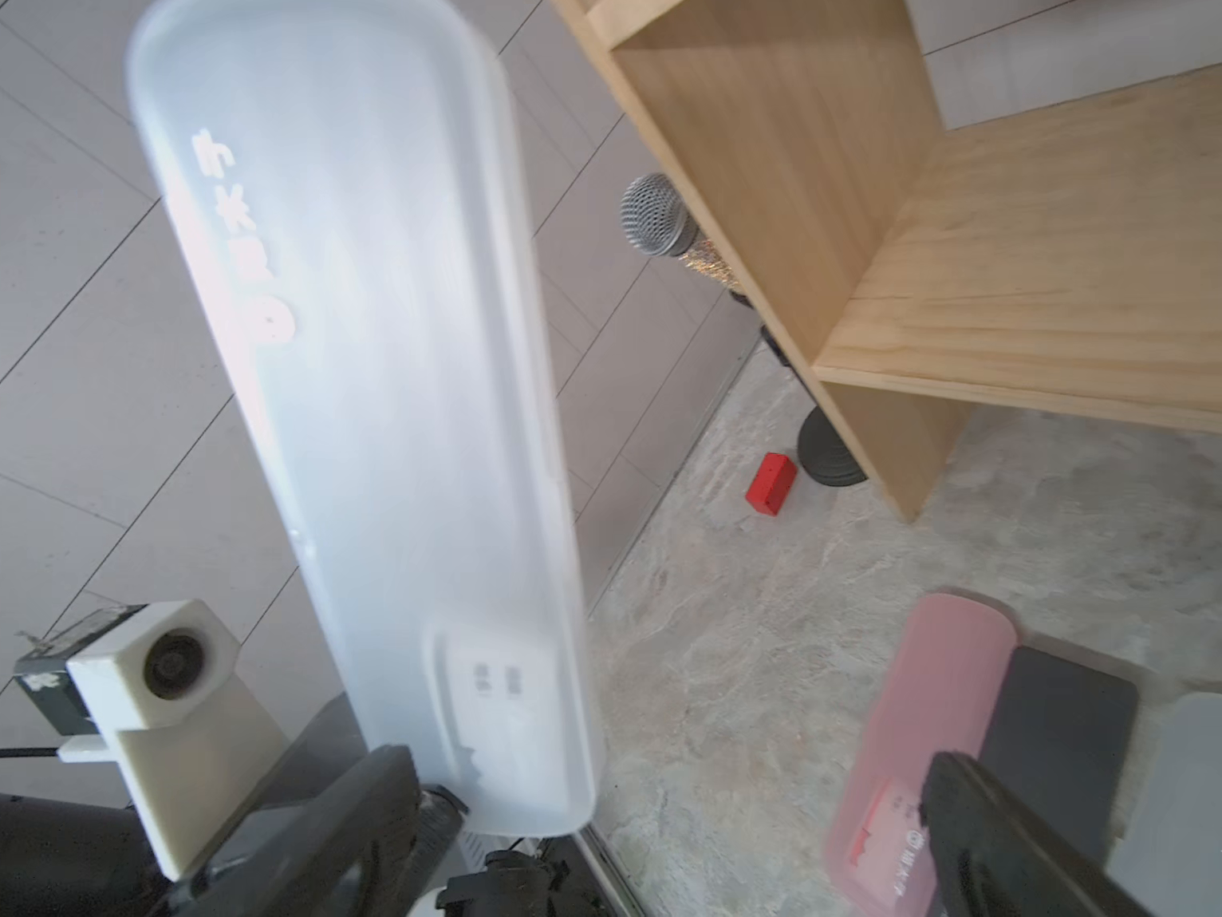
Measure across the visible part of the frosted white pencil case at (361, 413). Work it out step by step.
True span ≈ 7.3 cm
Edge pixels: (257, 452), (547, 344)
Apparent span = √((547 - 257)² + (452 - 344)²) = 309 px
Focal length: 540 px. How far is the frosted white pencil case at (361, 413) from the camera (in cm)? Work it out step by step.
Depth = focal length × true span / apparent span = 540 × 7.3 / 309 = 12.8 cm
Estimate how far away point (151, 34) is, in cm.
9.7
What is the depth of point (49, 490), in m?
0.457
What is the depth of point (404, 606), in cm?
14.4
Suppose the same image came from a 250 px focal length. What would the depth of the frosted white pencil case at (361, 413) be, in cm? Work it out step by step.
Depth = focal length × true span / apparent span = 250 × 7.3 / 309 = 5.9 cm
